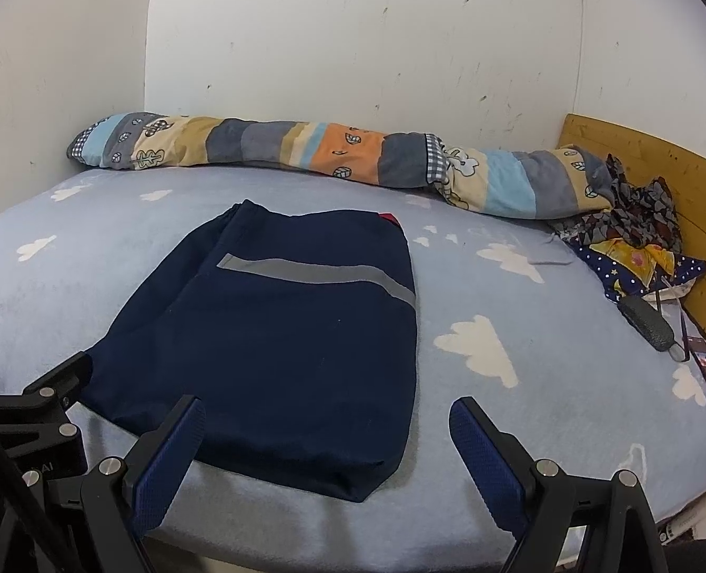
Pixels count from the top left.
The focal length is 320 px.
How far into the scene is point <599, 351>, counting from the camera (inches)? 13.2 in
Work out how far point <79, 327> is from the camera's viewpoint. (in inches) 9.6 in
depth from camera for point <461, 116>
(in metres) 1.147 m
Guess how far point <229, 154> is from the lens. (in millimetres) 772 mm
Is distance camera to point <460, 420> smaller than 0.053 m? no
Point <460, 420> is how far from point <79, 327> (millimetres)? 349 mm
